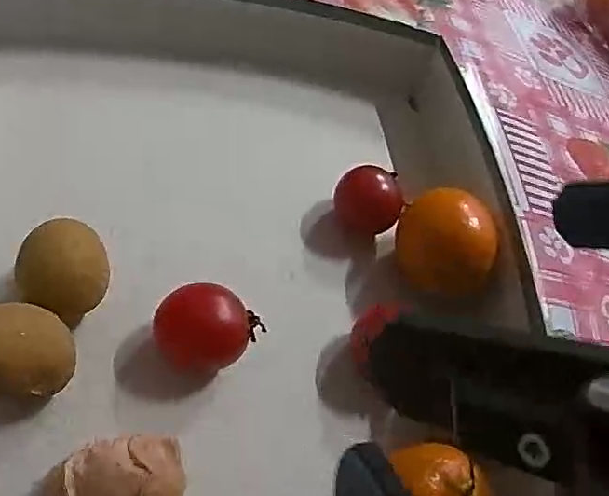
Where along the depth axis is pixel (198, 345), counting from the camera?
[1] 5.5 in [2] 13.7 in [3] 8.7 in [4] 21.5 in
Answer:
1
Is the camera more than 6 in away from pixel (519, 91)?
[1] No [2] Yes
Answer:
2
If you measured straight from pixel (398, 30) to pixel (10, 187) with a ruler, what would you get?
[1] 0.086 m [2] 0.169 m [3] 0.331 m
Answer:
2
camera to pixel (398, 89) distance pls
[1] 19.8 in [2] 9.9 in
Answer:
2
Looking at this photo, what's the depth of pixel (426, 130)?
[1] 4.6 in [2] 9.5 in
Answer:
2
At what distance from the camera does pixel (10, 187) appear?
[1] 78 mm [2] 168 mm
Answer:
2
